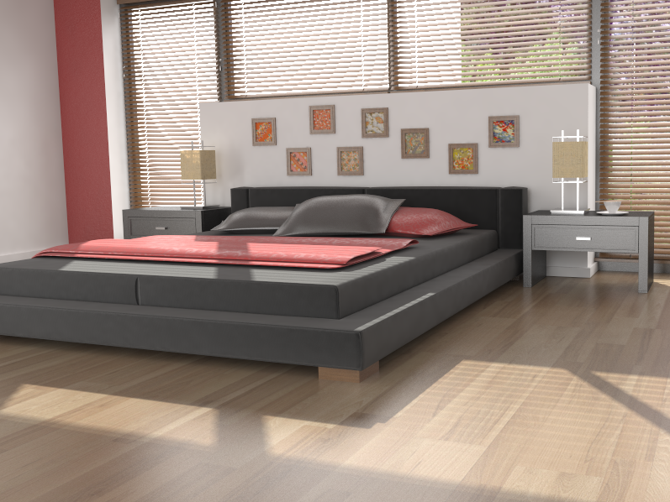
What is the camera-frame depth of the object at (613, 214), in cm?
427.0
